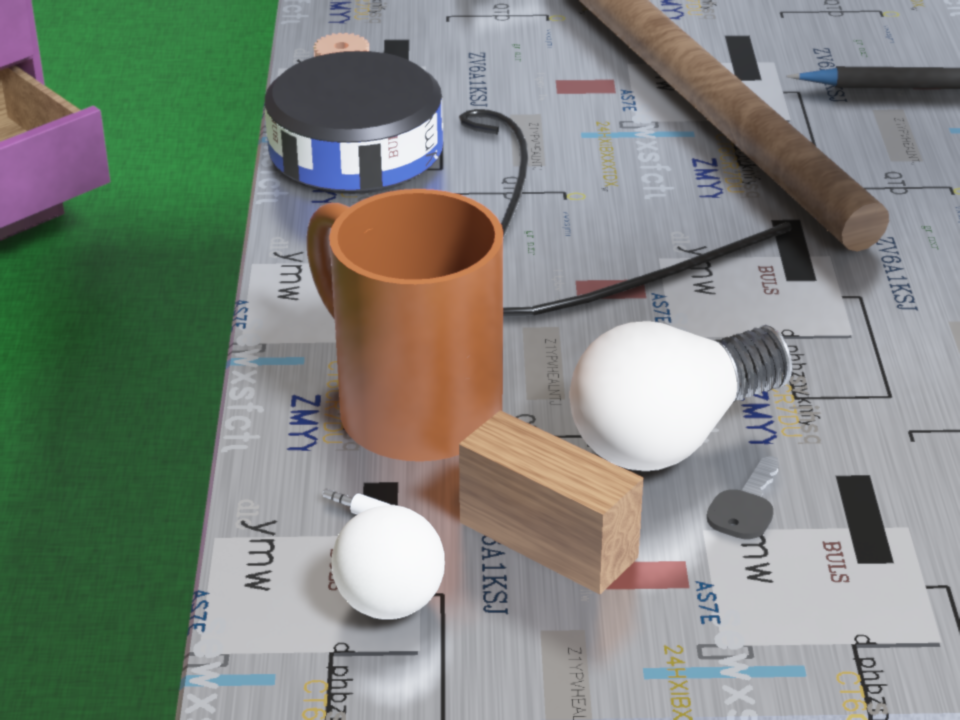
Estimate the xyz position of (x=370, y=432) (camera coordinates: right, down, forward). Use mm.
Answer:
(-43, 28, 764)

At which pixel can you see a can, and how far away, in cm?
(354,121), 90.8 cm

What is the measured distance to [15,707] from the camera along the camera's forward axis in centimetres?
151.6

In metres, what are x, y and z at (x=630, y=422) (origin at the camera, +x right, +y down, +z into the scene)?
(0.056, 0.023, 0.725)

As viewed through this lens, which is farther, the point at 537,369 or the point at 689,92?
the point at 689,92

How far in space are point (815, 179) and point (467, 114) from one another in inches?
7.32

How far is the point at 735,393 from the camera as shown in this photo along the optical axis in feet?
2.472

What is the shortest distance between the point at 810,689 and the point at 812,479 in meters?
0.112

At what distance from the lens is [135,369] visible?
186.3 centimetres

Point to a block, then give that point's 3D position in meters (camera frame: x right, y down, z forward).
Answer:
(550, 501), at (0.025, 0.050, 0.696)

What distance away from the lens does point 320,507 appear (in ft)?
2.439

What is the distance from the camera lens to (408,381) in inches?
29.20

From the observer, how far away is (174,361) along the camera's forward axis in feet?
6.146

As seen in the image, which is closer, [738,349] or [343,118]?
[738,349]

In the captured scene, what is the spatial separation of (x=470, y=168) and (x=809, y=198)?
0.164 meters

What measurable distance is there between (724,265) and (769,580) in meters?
0.204

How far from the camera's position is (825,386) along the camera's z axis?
0.802 meters

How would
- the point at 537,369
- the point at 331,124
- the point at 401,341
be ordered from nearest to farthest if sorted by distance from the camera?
the point at 401,341 < the point at 537,369 < the point at 331,124

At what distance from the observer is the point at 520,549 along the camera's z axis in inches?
28.38
